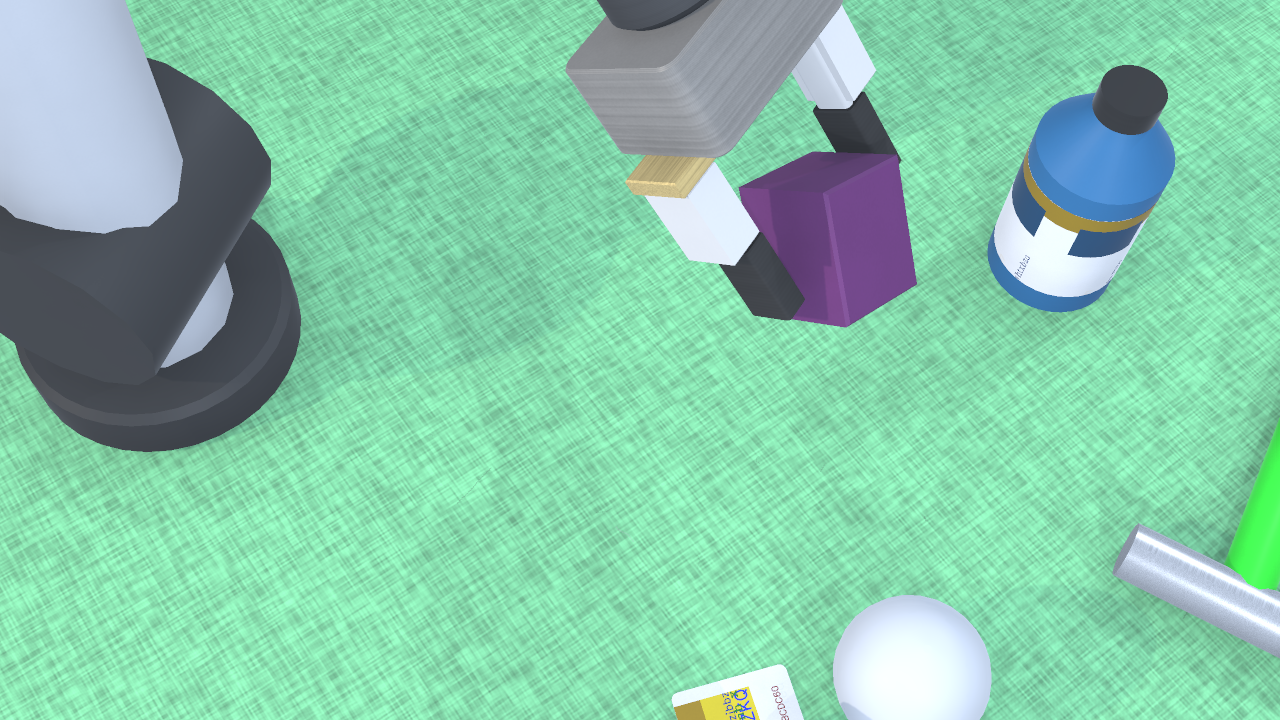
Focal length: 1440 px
the block at pixel x=837, y=231 camera depth	43.8 cm
the ball at pixel x=911, y=663 to the block at pixel x=837, y=231 dist	22.4 cm
the point at x=1075, y=30 distance to camera	84.6 cm
the bottle at pixel x=1083, y=192 depth from viewpoint	66.6 cm
direct distance the point at x=182, y=57–the bottle at pixel x=1083, y=192	49.6 cm
